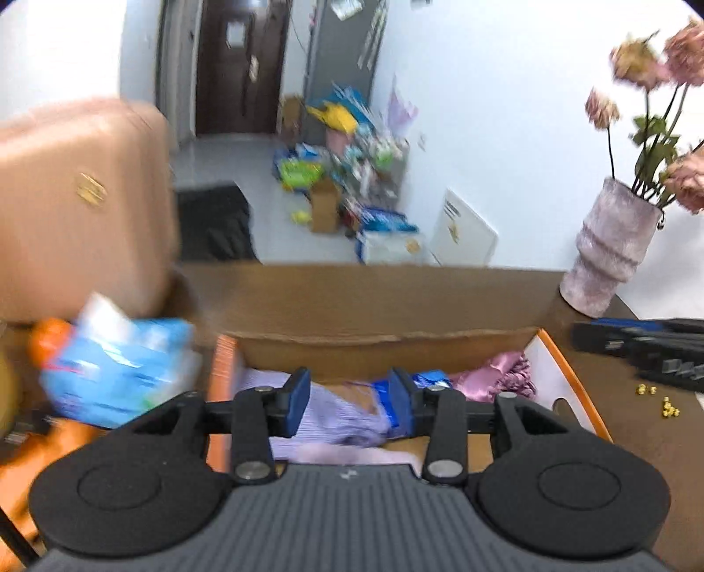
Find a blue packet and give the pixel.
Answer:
[429,379]

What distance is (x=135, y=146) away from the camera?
229mm

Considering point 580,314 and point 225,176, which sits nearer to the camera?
point 580,314

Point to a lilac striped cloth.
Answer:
[335, 409]

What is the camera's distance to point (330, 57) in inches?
84.44

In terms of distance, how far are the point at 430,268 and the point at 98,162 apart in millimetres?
470

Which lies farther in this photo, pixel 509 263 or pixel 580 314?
pixel 509 263

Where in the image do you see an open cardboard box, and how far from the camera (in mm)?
(387, 352), 295 mm

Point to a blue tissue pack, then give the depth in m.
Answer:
[119,370], 0.213 m

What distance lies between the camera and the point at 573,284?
0.495 meters

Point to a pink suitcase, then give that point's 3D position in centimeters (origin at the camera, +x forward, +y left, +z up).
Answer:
[79, 206], at (21.6, 24.7, 8.0)

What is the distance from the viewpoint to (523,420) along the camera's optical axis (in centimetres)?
8.3

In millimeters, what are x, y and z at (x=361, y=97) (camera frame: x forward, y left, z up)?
(2220, -79, 1526)

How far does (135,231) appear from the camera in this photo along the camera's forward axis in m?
0.260

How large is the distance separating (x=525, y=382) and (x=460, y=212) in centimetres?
109.6

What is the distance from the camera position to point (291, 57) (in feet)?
10.836

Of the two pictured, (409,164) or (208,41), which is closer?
(409,164)

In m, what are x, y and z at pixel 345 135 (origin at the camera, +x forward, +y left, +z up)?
(2.135, 0.036, 1.118)

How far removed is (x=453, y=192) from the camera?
1.330m

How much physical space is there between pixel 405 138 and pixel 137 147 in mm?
1838

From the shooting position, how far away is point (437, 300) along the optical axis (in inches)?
17.81

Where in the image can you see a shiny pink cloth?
(502, 374)

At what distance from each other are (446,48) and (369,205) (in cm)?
103.9
